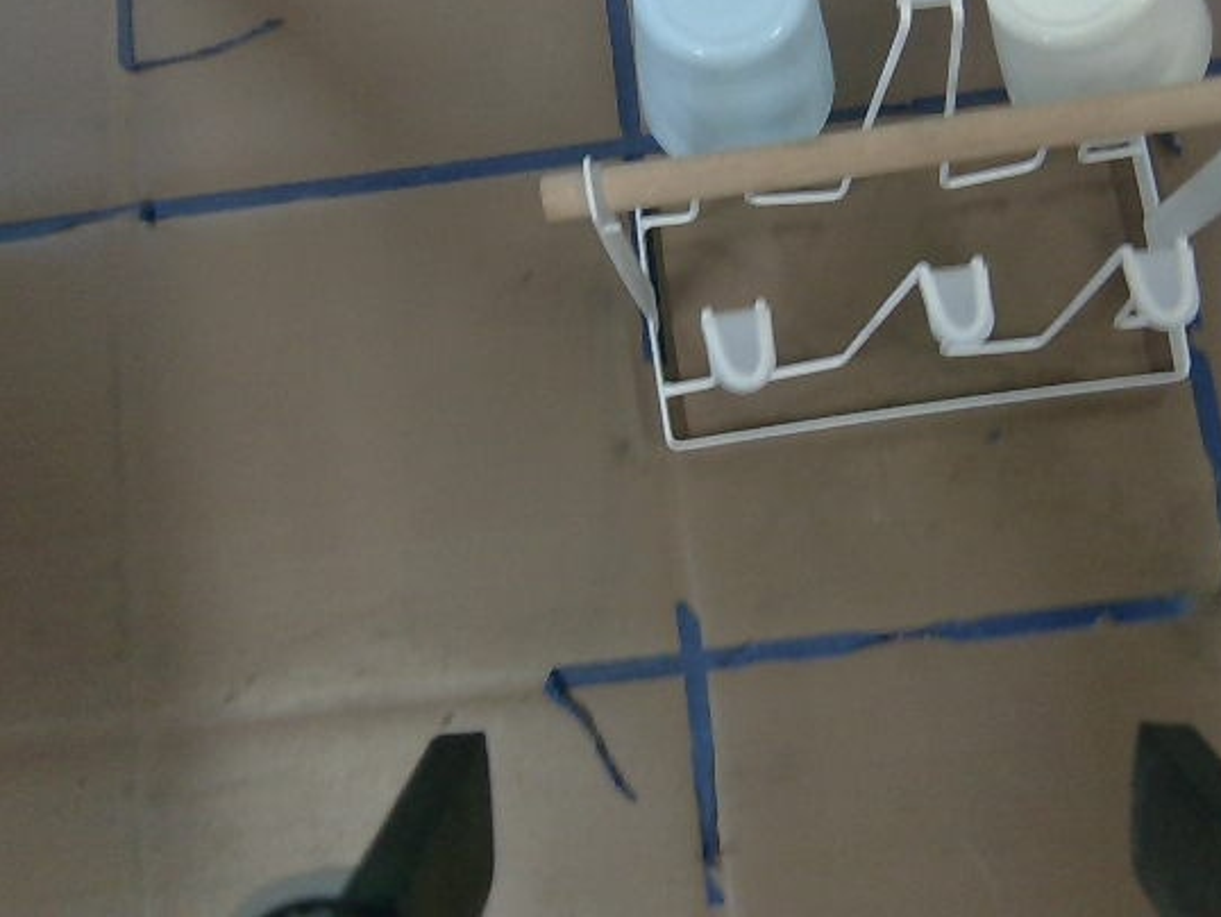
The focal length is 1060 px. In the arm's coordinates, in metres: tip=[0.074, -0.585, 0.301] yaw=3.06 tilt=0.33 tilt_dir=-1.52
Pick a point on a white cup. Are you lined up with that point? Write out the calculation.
White cup: at (736, 76)
Where the gripper would land: (797, 657)
Error right in the picture: about -0.013 m
Error up in the picture: about 0.185 m
Picture right, in the arm's axes = (cos(yaw), sin(yaw)) = (cos(3.06), sin(3.06)) = (-0.997, 0.082)
Picture up, in the arm's axes = (-sin(yaw), cos(yaw)) = (-0.082, -0.997)
Move = error right * picture right + error up * picture up = -0.013 * (-0.997, 0.082) + 0.185 * (-0.082, -0.997) = (-0.002, -0.186) m
New position = tip + move = (0.074, -0.585) + (-0.002, -0.186) = (0.072, -0.771) m
Distance to move = sqrt((-0.002)^2 + (-0.186)^2) = 0.186 m
Lined up (within 0.02 m)? 0.186 >= 0.02, so no
